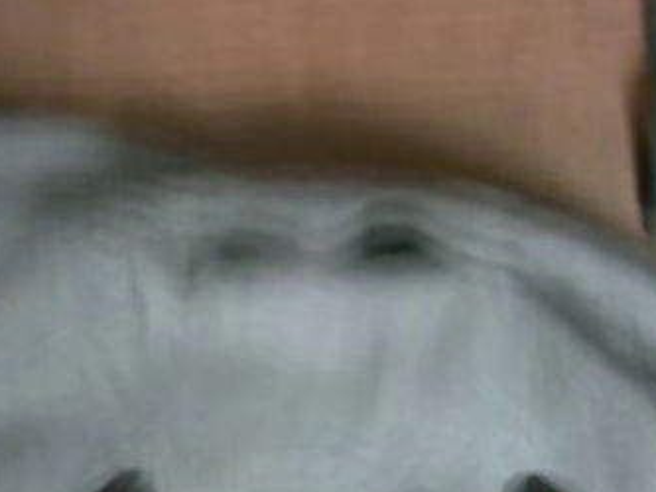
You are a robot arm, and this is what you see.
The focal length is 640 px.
How much is the distance from the point at 410,205 to the point at 127,184?
a) 6.9 cm
b) 12.3 cm
-> b
How much is the distance from the point at 266,315 to the point at 369,315?
a) 4.4 cm
b) 2.8 cm
-> a
How much is the distance from the point at 544,315 to the point at 584,467?
a) 6.9 cm
b) 19.3 cm
c) 11.5 cm
-> a
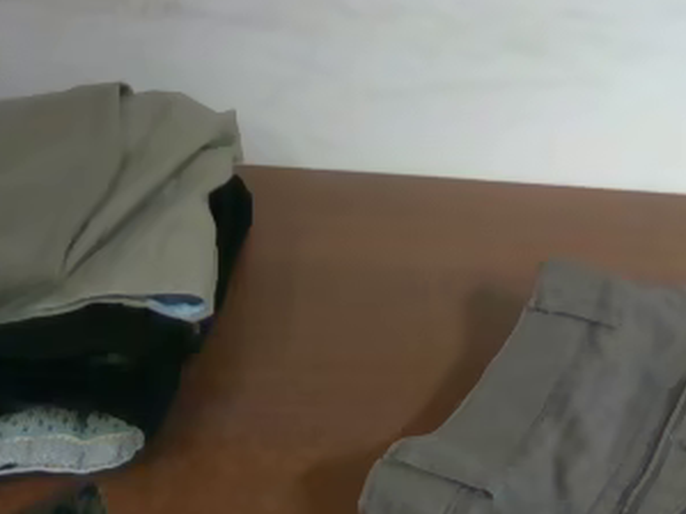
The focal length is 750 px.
How much is the distance from the point at 120,99 to the point at 655,232?
a) 80.9 cm
b) 115.0 cm
c) 40.1 cm
d) 56.9 cm
-> c
How much is the distance from the point at 453,44 to the point at 260,44?
a) 14.9 cm
b) 7.7 cm
c) 56.3 cm
d) 28.9 cm
-> a
How much is the distance from the point at 499,278 to the point at 274,464?
a) 12.5 cm
b) 21.5 cm
-> b
